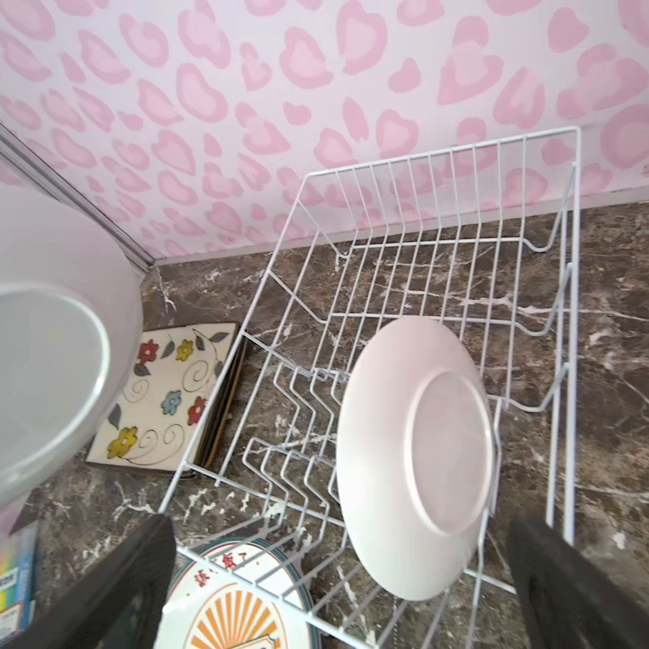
Query: What is the depth gap between the gripper fingertips and the white plate located at (415,434), along the approach direction only?
(1) 0.127 metres (2) 0.067 metres (3) 0.035 metres
Result: (1) 0.127 metres
Query: If the gripper were to line up with the white plate located at (415,434), would it shift left or right?
(1) left (2) right
Result: (2) right
